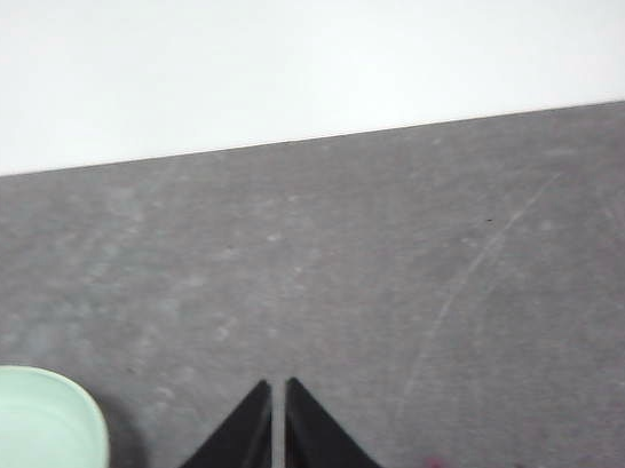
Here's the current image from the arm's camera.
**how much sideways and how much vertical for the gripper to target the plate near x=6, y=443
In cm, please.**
Left by 15.6 cm, then down by 12.8 cm.

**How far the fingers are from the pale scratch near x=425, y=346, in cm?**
Roughly 21.9 cm.

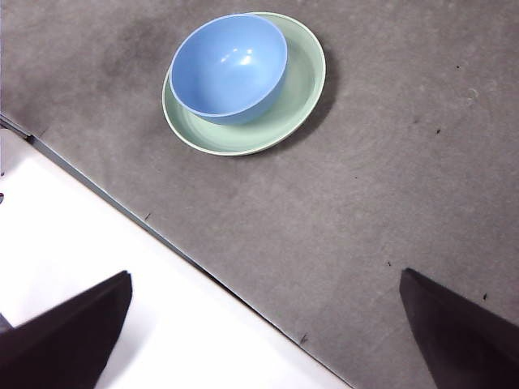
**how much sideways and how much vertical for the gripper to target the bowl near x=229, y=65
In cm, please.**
Left by 4.5 cm, then up by 5.6 cm.

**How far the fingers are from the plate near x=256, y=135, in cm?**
Roughly 31.5 cm.

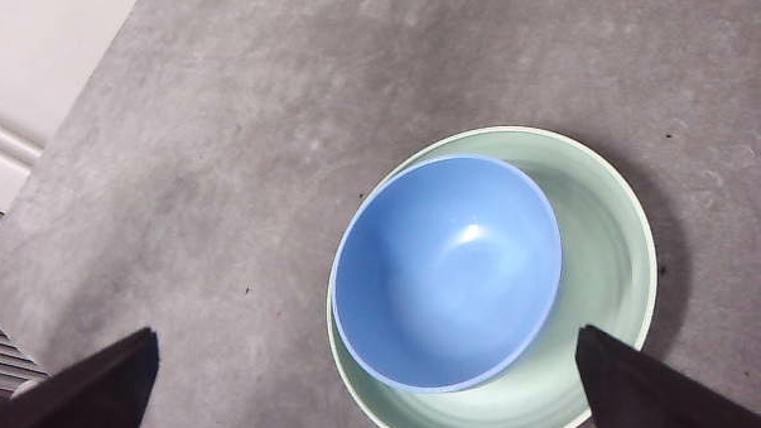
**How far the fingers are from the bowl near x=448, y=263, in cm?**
Roughly 24.9 cm.

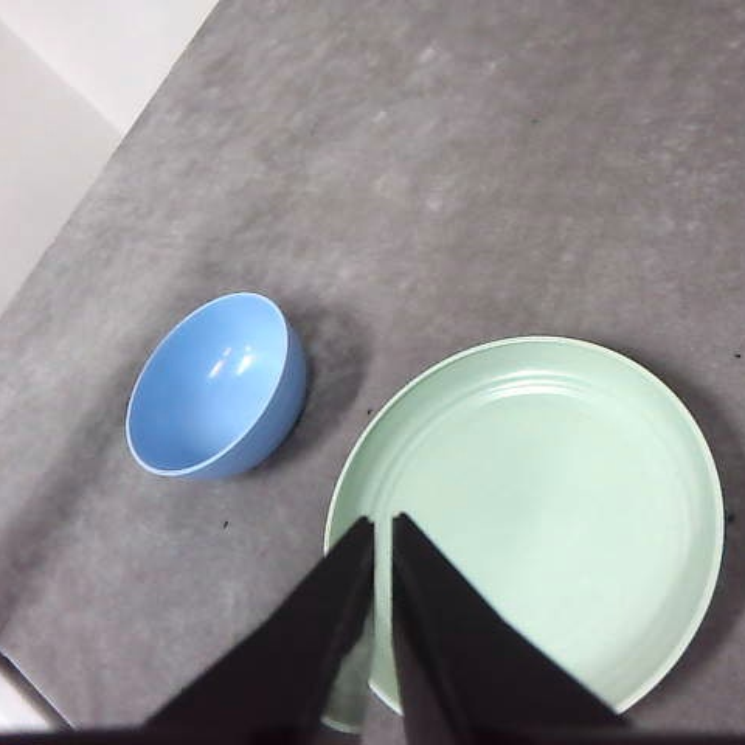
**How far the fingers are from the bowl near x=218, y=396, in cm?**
Roughly 40.6 cm.

